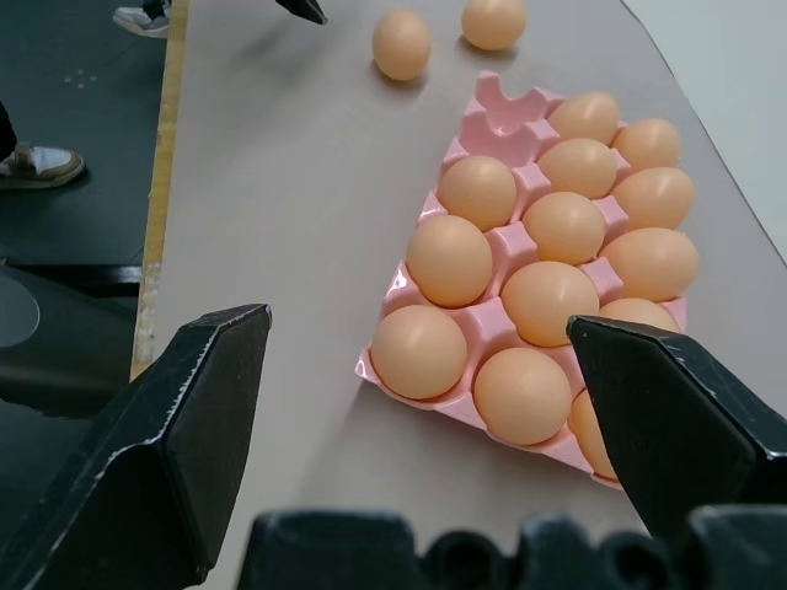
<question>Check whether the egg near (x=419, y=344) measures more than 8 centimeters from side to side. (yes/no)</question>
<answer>No.</answer>
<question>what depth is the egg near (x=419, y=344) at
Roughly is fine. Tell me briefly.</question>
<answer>19 centimeters.</answer>
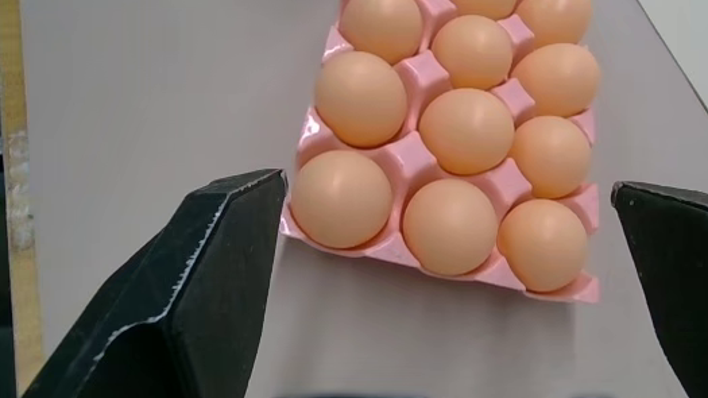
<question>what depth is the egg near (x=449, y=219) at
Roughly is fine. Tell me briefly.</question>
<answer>21 centimeters.</answer>
